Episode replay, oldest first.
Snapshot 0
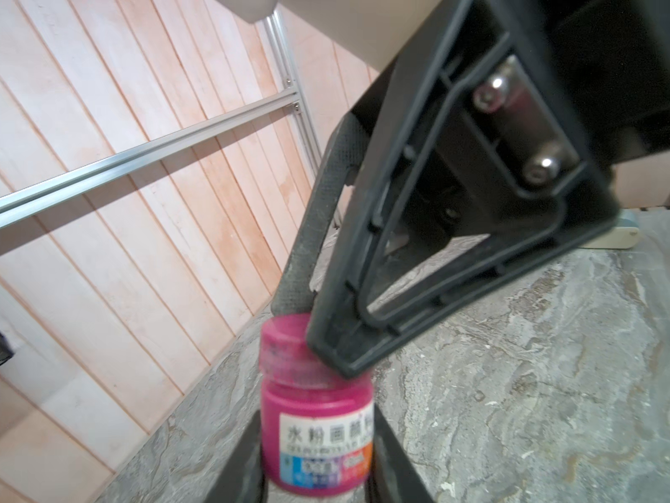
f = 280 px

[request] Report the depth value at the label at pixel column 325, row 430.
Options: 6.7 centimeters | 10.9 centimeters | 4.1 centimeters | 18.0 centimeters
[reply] 6.7 centimeters
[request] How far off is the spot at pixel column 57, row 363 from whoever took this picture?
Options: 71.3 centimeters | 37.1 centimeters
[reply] 37.1 centimeters
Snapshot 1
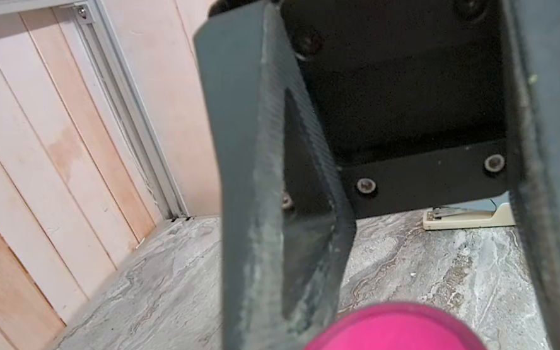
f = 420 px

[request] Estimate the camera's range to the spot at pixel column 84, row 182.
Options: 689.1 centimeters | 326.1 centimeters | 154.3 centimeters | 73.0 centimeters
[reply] 73.0 centimeters
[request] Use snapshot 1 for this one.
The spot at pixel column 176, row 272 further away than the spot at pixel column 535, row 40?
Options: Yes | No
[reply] Yes
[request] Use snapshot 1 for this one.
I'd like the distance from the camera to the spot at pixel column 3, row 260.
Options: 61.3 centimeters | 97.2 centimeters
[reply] 61.3 centimeters
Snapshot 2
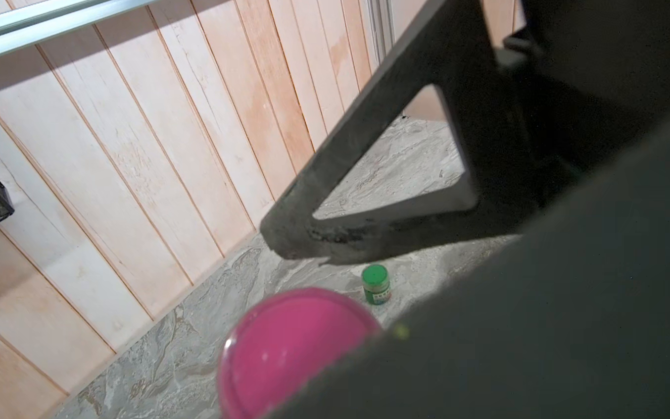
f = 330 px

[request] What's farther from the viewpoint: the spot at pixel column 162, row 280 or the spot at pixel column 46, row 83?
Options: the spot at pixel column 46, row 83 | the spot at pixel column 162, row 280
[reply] the spot at pixel column 162, row 280
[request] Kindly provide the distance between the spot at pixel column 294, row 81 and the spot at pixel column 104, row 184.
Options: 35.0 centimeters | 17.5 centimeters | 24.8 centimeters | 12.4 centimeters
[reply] 35.0 centimeters
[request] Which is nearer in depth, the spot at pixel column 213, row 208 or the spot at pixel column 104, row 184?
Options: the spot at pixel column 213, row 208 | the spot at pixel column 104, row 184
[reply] the spot at pixel column 104, row 184
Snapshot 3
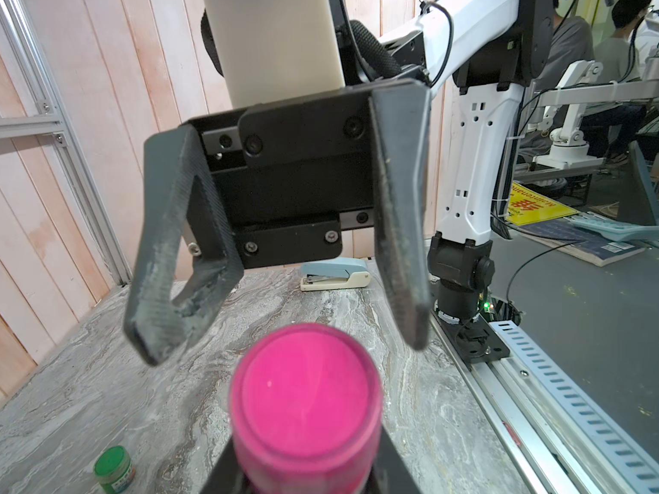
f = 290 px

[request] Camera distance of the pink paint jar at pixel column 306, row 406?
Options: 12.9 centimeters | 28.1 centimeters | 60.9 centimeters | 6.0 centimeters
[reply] 6.0 centimeters
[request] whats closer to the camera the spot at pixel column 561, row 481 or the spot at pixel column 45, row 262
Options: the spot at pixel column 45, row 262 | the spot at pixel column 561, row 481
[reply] the spot at pixel column 561, row 481
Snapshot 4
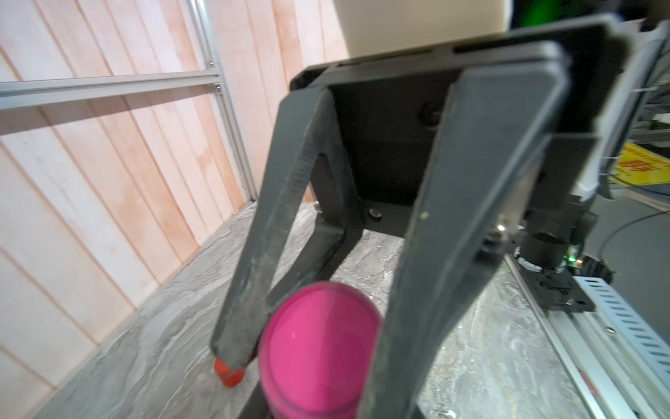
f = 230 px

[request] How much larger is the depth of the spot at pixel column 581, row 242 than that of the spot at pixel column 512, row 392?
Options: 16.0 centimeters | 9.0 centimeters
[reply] 9.0 centimeters
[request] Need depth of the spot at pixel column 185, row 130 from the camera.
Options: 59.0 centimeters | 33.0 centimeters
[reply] 59.0 centimeters
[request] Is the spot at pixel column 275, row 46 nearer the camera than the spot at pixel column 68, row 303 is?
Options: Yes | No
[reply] No
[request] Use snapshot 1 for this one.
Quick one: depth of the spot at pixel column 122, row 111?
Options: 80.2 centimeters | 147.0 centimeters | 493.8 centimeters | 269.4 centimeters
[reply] 80.2 centimeters
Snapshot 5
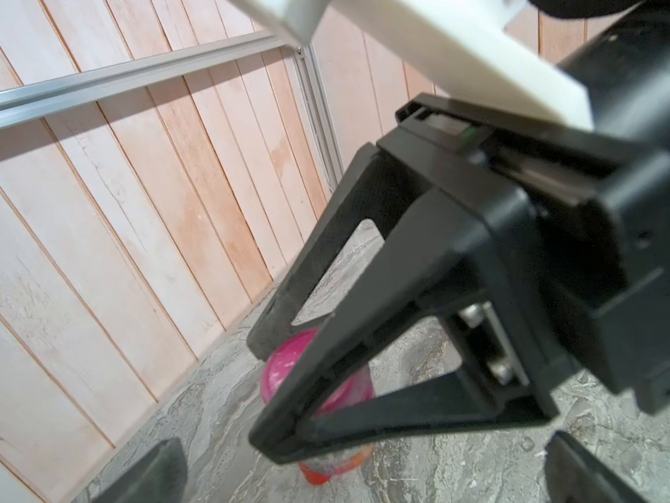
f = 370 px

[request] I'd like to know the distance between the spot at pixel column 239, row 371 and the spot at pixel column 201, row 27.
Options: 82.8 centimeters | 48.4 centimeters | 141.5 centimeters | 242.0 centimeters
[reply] 48.4 centimeters
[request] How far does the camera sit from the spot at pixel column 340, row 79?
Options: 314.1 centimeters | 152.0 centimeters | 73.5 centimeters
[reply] 73.5 centimeters
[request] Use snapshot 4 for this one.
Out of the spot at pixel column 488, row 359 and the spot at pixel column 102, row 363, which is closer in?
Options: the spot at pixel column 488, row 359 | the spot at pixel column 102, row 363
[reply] the spot at pixel column 488, row 359
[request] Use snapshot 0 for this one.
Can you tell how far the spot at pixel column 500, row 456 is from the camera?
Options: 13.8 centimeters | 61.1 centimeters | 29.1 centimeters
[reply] 29.1 centimeters
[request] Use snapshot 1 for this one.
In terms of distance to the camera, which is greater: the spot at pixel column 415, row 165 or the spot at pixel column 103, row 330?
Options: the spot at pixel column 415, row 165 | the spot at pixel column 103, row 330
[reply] the spot at pixel column 103, row 330
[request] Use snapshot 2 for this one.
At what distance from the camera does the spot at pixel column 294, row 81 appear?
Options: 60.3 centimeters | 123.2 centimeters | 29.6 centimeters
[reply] 60.3 centimeters
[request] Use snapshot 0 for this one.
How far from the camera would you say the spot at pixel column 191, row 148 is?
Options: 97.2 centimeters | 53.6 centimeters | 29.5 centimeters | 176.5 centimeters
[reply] 53.6 centimeters
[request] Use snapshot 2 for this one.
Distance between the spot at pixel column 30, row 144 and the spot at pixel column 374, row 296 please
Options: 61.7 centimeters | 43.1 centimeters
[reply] 43.1 centimeters
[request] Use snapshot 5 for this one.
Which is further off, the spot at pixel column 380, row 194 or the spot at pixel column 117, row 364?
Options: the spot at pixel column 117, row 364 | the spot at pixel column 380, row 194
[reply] the spot at pixel column 117, row 364
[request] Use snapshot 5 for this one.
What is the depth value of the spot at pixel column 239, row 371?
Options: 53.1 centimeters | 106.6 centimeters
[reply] 53.1 centimeters
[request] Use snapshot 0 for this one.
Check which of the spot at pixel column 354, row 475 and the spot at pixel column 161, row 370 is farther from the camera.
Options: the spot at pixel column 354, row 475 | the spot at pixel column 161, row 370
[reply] the spot at pixel column 161, row 370
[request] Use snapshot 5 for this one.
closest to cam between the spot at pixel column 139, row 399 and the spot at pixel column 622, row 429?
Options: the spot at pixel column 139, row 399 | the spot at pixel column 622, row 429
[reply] the spot at pixel column 622, row 429
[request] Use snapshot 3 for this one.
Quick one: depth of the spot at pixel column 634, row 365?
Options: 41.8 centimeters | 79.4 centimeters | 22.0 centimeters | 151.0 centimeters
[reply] 41.8 centimeters
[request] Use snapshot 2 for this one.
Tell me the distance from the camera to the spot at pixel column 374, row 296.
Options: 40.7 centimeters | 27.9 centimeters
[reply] 40.7 centimeters
